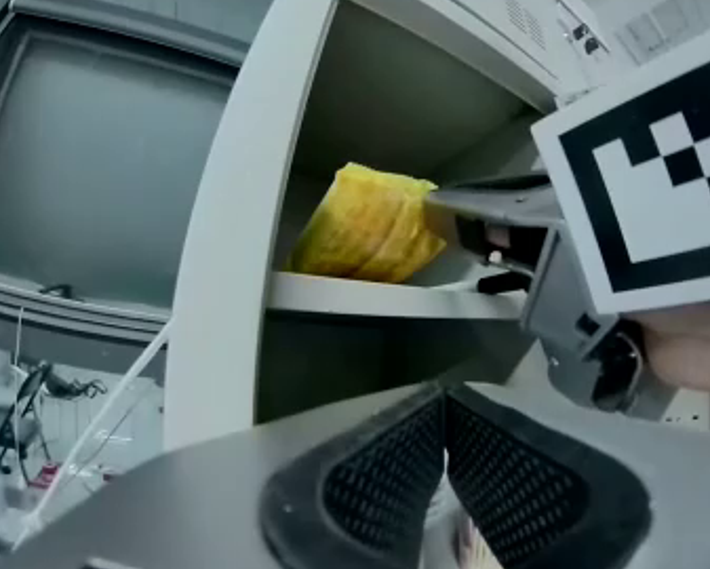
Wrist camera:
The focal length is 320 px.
Question: How much more remote from the camera is the point at <508, 310> than the point at <580, 216>?
Answer: 178 mm

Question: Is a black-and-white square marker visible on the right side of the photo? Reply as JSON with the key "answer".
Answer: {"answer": "yes"}

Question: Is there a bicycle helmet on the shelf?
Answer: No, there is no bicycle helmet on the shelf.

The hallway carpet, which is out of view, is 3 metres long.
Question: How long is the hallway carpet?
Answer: 3 metres

Question: Depth-wise, the point at <464, 350> or the packet at pixel <371, 224>: which comes first?
Answer: The packet at pixel <371, 224>

Question: What is the distance between the packet at pixel <371, 224> and the point at <664, 167>, measured point to point?
Answer: 150 mm

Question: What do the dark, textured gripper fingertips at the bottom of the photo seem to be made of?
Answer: Rubber or soft plastic

Question: How far does the point at <184, 100> lie from the point of view of this shot?
Answer: 851 mm

